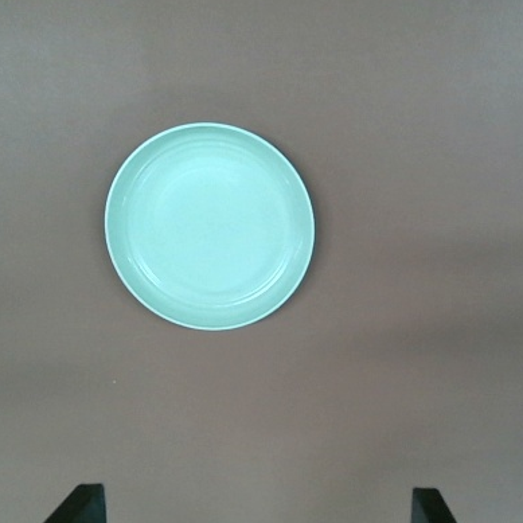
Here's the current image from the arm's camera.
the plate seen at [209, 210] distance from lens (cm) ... 51
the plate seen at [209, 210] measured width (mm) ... 198
